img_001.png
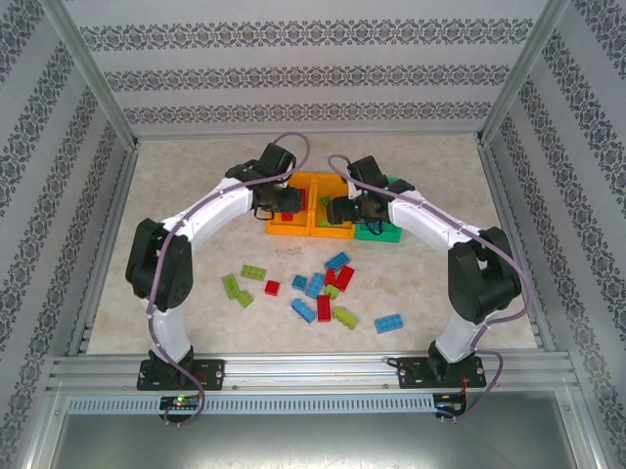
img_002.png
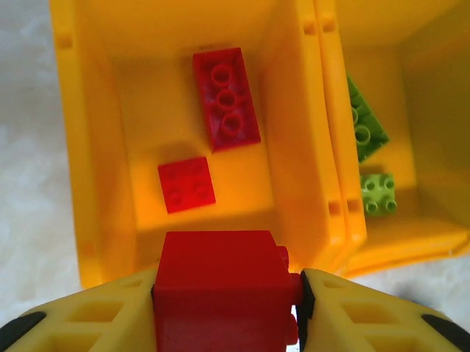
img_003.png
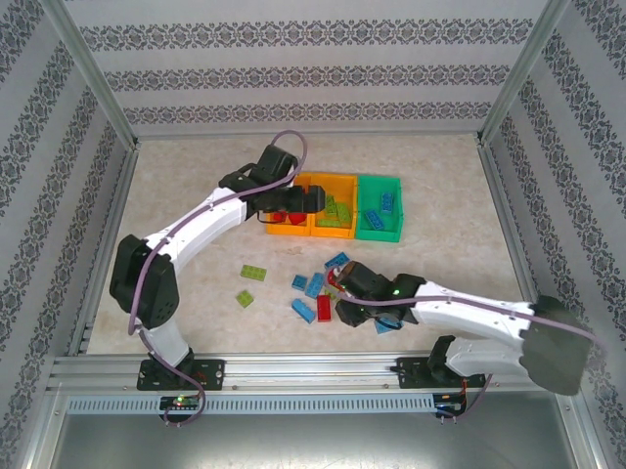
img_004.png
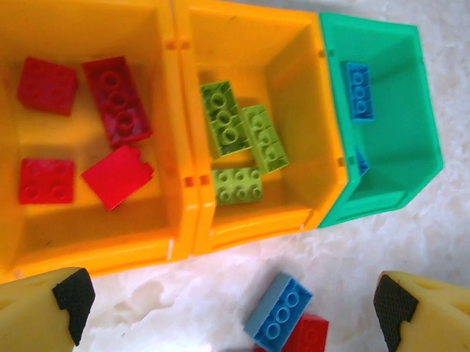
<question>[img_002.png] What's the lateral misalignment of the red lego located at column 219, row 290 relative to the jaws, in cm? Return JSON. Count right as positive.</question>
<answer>{"right_cm": -0.4}</answer>
